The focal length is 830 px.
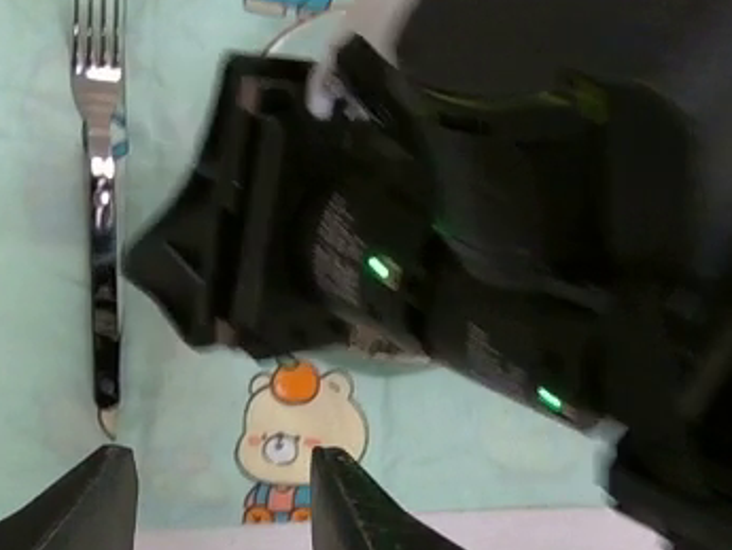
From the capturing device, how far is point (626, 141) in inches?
6.51

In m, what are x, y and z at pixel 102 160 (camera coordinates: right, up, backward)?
(-0.132, 0.057, -0.409)

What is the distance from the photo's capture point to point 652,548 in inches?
20.06

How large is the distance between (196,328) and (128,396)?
12.2 centimetres

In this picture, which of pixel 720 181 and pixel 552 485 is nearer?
pixel 720 181

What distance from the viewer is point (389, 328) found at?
0.819 feet

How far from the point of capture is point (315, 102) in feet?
0.87

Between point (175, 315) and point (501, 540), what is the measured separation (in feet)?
0.83

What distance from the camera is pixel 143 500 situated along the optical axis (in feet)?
1.27

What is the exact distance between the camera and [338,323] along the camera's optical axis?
0.31 m

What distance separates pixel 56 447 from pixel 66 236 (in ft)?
0.34

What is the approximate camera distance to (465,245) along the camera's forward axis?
20.2 cm

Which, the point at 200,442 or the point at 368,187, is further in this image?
the point at 200,442

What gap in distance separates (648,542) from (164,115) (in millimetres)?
374

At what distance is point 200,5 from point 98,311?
0.17 meters

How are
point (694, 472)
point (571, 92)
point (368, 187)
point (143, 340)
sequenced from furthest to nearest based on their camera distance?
point (143, 340) > point (368, 187) > point (694, 472) > point (571, 92)

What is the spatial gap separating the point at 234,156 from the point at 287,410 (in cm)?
19.4

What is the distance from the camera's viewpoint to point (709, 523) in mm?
185

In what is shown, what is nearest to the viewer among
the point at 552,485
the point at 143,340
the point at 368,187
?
the point at 368,187

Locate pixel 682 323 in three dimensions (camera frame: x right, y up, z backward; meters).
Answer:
(0.068, -0.011, -0.191)

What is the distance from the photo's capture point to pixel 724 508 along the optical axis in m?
0.18

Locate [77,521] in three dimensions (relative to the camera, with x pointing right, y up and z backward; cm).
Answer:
(-3.6, -3.1, -9.8)

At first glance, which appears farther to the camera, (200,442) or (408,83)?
(200,442)
